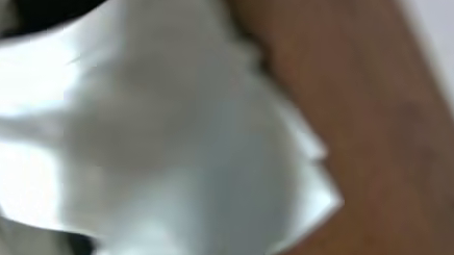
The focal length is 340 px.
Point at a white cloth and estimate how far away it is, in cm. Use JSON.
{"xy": [139, 145], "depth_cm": 29.1}
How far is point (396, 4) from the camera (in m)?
0.48
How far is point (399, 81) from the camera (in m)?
0.49
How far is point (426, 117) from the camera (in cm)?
52.7
